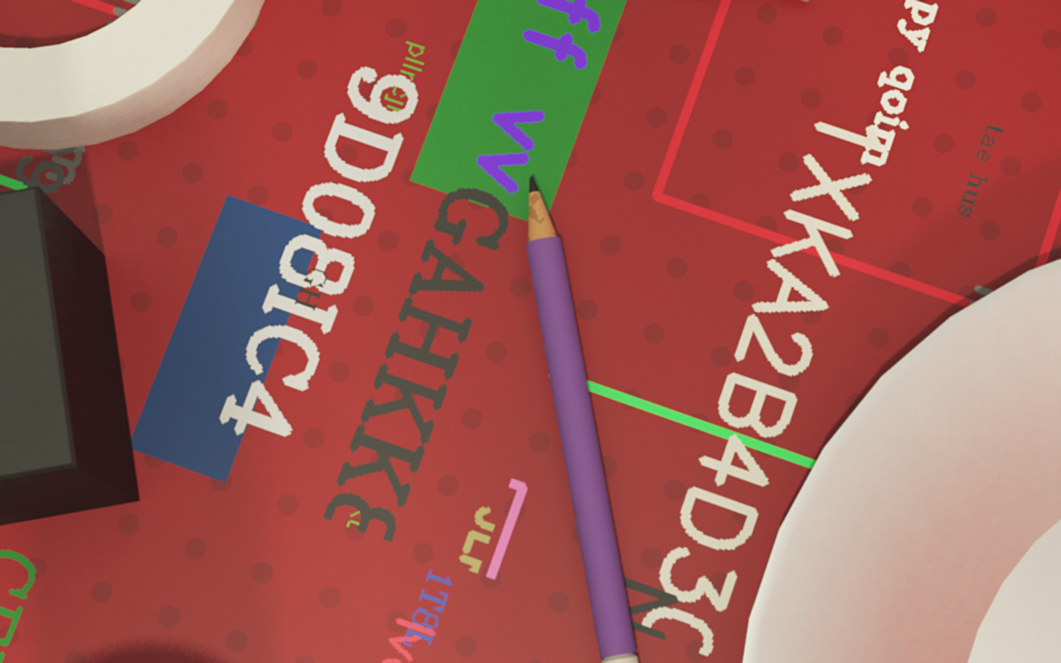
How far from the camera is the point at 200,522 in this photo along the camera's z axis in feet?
1.638

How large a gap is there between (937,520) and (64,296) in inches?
7.84

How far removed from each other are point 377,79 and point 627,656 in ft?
0.493

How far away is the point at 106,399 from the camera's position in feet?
1.575

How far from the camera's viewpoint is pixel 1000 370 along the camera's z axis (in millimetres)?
487

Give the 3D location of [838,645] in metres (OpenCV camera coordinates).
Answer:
(0.068, 0.070, 0.478)

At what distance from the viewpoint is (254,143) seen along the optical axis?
51.6cm

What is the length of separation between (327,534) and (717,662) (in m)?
0.094

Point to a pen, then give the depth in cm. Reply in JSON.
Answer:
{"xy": [578, 437], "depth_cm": 49.3}

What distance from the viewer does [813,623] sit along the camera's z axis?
47.6cm

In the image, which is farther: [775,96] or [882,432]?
[775,96]

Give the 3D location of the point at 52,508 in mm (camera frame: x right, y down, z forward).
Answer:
(-108, 40, 486)

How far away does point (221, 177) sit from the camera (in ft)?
1.687

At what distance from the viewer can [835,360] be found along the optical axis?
504mm

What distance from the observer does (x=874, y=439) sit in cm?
48.1

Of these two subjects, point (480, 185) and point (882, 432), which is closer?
point (882, 432)

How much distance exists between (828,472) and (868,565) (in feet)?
0.075
